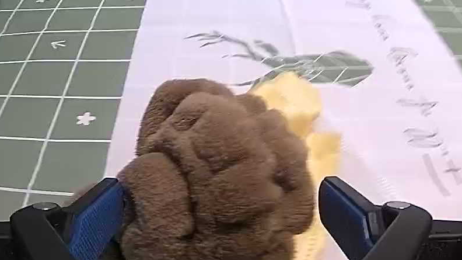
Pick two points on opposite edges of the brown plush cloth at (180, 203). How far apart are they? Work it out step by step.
Physical span ≈ 7.1 cm
Edges: (116, 176), (293, 250)
Span in the image = sqrt((293 - 116)^2 + (250 - 176)^2) = 192 px
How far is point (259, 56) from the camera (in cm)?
37.0
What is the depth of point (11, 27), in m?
0.415
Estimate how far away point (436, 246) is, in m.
0.090
